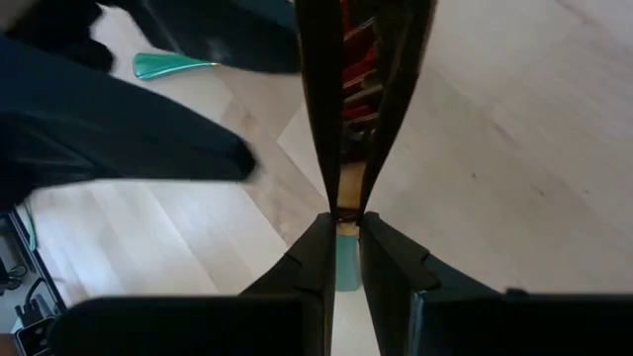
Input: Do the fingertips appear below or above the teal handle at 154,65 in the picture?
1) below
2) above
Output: 1
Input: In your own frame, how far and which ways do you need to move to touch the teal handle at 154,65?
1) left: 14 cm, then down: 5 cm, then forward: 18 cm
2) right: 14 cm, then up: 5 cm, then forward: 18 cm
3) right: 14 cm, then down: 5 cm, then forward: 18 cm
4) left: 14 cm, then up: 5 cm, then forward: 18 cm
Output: 4
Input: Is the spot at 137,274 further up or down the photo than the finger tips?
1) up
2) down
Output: 2
